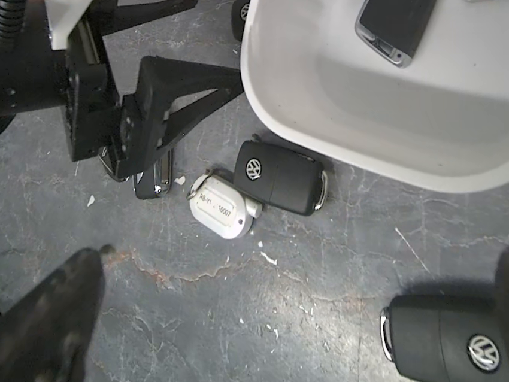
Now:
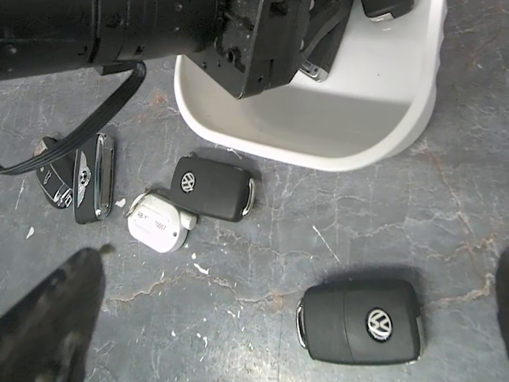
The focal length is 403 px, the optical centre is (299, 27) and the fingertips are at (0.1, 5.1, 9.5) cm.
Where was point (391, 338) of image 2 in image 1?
[499, 370]
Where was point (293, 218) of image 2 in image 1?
[371, 217]
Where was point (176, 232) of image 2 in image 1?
[241, 219]
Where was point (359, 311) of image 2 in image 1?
[458, 334]
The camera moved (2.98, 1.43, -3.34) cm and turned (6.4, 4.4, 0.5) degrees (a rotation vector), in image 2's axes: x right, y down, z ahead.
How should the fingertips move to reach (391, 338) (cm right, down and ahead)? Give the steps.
Same point in image 1: (499, 370)
Lens distortion: small
Without the rotation = (499, 370) rotated by (-6.4, -4.4, -0.5) degrees = (484, 439)
Disparity in y = 439 - 338 = 101 px
Pixels from centre = 439 - 27 = 412 px
Depth = (focal length · move down - pixels from centre · move ahead) / disparity = (403 · 1.43 - 412 · (-3.34)) / 101 = (576.29 - (-1376.08)) / 101 = 1952.37 / 101 = 19.3 cm
Right of the camera ≈ 4.5 cm
Down from the camera ≈ 13.9 cm
From the fingertips = (right, down, depth) - fingertips = (4.5, 13.9, 19.3) - (0.1, 5.1, 9.5) = (4.4, 8.8, 9.8) cm
Would the fingertips close on that exact spot? no
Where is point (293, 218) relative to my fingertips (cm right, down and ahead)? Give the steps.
Same point in image 1: (371, 217)
Lens distortion: small
Without the rotation = (371, 217) rotated by (-6.4, -4.4, -0.5) degrees = (345, 272)
Disparity in y = 272 - 218 = 54 px
Pixels from centre = 272 - 27 = 245 px
Depth = (focal length · move down - pixels from centre · move ahead) / disparity = (403 · 1.43 - 245 · (-3.34)) / 54 = (576.29 - (-818.3)) / 54 = 1394.59 / 54 = 25.8 cm
Right of the camera ≈ -0.4 cm
Down from the camera ≈ 11.4 cm
From the fingertips = (right, down, depth) - fingertips = (-0.4, 11.4, 25.8) - (0.1, 5.1, 9.5) = (-0.5, 6.3, 16.3) cm
Would the fingertips close on that exact spot? no
